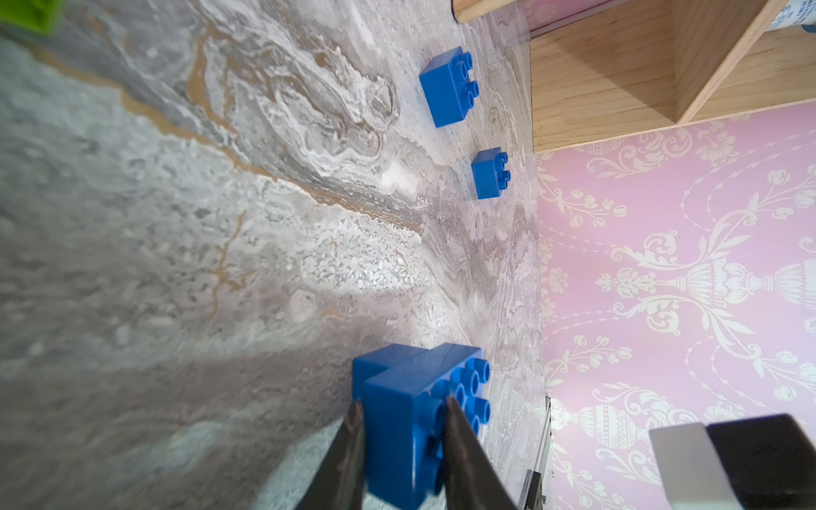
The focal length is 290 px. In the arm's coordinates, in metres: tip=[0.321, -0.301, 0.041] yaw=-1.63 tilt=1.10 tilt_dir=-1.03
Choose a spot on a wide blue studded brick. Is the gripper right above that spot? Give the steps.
Wide blue studded brick: pixel (409, 386)
Spot straight below the gripper: (340, 392)
Offset right in the picture ≈ -0.006 m (as if seen from straight overhead; perspective puts the point's pixel right of the landing spot)
Offset up in the picture ≈ 0.011 m
Picture right, in the arm's axes = (cos(yaw), sin(yaw)) = (cos(-1.63), sin(-1.63)) = (-0.059, -0.998)
Picture up, in the arm's axes = (-sin(yaw), cos(yaw)) = (0.998, -0.059)
Move = offset right × picture right + offset up × picture up = -0.006 × (-0.059, -0.998) + 0.011 × (0.998, -0.059) = (0.011, 0.005) m
New position = tip + move = (0.321, -0.301) + (0.011, 0.005) = (0.332, -0.296) m
Distance to move = √(0.011² + 0.005²) = 0.012 m
Lined up (within 0.02 m)? 0.012 < 0.02, so yes
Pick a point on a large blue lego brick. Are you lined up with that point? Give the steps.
Large blue lego brick: pixel (451, 92)
Spot straight below the gripper: (340, 392)
Offset right in the picture ≈ 0.073 m
Offset up in the picture ≈ 0.143 m
Picture right, in the arm's axes = (cos(yaw), sin(yaw)) = (cos(-1.63), sin(-1.63)) = (-0.059, -0.998)
Picture up, in the arm's axes = (-sin(yaw), cos(yaw)) = (0.998, -0.059)
Move = offset right × picture right + offset up × picture up = 0.073 × (-0.059, -0.998) + 0.143 × (0.998, -0.059) = (0.138, -0.081) m
New position = tip + move = (0.321, -0.301) + (0.138, -0.081) = (0.459, -0.382) m
Distance to move = √(0.138² + (-0.081)²) = 0.160 m
Lined up (within 0.02 m)? 0.160 ≥ 0.02, so no
